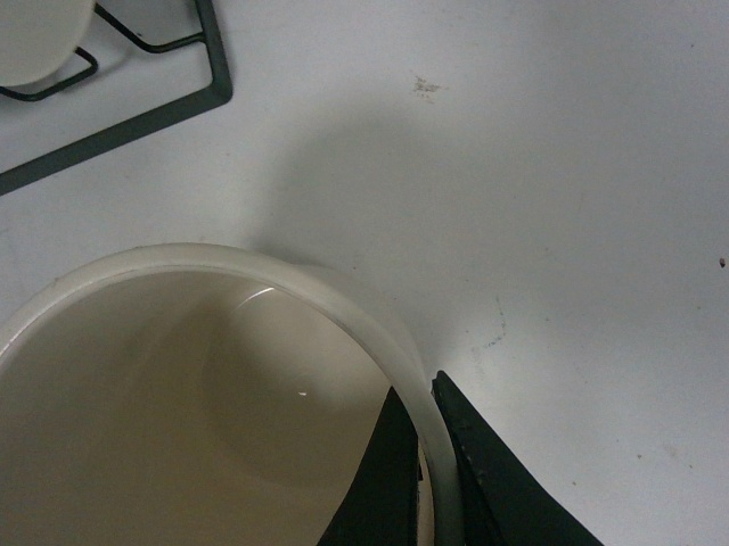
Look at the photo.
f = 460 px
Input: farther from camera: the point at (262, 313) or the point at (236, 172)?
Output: point at (236, 172)
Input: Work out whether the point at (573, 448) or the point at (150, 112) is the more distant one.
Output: point at (150, 112)
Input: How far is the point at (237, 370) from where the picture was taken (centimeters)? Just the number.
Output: 16
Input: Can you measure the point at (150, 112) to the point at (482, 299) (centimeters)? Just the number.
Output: 16
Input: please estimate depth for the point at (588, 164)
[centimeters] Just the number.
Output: 16
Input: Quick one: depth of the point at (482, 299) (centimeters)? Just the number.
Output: 16
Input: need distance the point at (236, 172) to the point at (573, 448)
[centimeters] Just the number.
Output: 17
